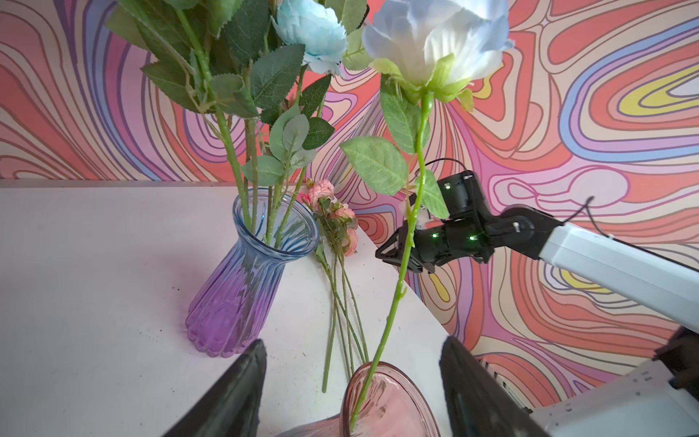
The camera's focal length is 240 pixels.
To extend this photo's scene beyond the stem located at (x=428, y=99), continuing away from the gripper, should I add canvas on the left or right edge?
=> Right
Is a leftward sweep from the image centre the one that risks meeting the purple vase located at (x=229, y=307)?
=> Yes
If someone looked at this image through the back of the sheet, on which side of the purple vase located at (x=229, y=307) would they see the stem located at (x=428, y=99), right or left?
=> Left
